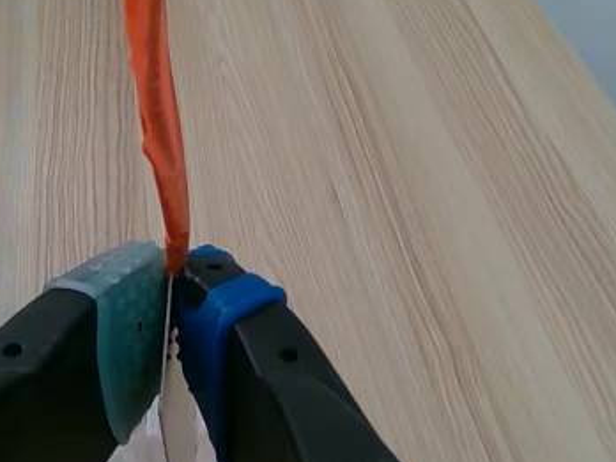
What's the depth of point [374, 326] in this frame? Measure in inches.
18.3 inches
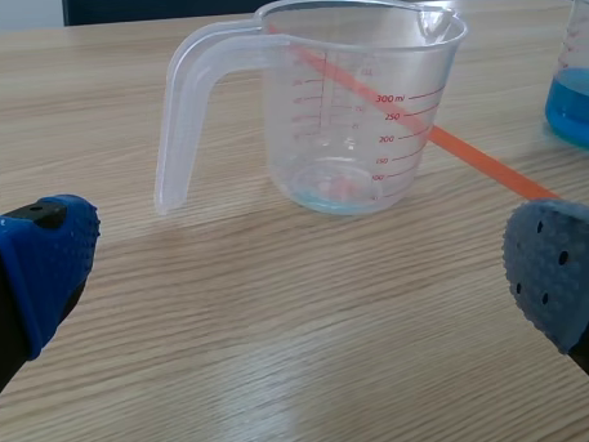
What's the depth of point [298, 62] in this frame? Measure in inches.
8.0 inches
